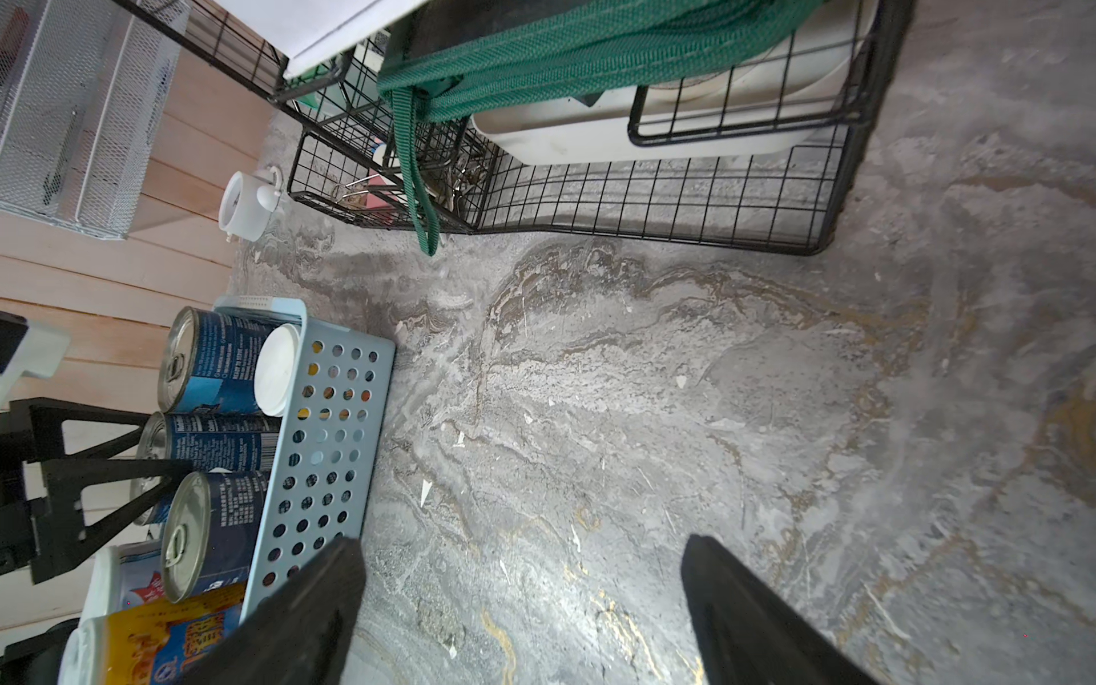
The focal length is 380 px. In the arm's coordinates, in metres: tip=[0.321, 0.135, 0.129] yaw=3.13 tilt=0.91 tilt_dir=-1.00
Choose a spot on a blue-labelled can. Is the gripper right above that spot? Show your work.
Blue-labelled can: pixel (211, 529)
Spot straight below the gripper: (668, 502)
Offset right in the picture ~ -0.256 m
Offset up in the picture ~ -0.025 m
Picture right, in the arm's axes = (cos(yaw), sin(yaw)) = (cos(3.13), sin(3.13)) = (-1.000, 0.012)
Picture up, in the arm's axes = (-sin(yaw), cos(yaw)) = (-0.012, -1.000)
Move = offset right * picture right + offset up * picture up = -0.256 * (-1.000, 0.012) + (-0.025) * (-0.012, -1.000) = (0.256, 0.022) m
New position = tip + move = (0.321, 0.135) + (0.256, 0.022) = (0.577, 0.157) m
Length of the move = sqrt(0.256**2 + 0.022**2) = 0.257 m
Lined up (within 0.02 m)? 0.257 >= 0.02, so no
